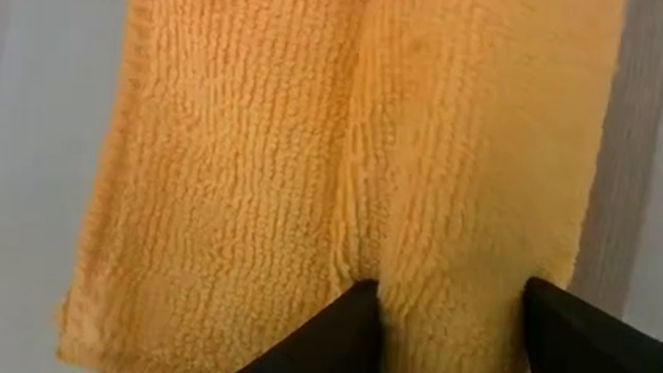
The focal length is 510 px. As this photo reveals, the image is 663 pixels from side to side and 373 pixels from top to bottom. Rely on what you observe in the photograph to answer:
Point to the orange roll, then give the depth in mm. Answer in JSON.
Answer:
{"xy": [447, 267], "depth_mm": 89}

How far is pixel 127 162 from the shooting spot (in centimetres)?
11.4

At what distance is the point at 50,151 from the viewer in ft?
0.41

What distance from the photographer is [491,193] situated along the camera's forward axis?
0.09 meters

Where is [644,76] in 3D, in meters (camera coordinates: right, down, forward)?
(0.066, -0.023, 0.100)

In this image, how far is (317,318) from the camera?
85 mm

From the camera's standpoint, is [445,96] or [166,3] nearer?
[445,96]

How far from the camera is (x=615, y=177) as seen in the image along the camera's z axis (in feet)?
0.33

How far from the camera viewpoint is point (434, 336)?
0.296 feet

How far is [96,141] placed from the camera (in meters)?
0.12

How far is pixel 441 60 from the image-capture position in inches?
3.55

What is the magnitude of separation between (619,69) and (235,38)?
0.262 ft

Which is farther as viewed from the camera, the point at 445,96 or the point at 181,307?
the point at 181,307

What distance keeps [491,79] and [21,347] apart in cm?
12.2

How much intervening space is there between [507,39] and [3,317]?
12.8 centimetres

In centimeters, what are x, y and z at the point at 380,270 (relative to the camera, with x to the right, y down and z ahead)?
(1.0, 1.6, 9.7)
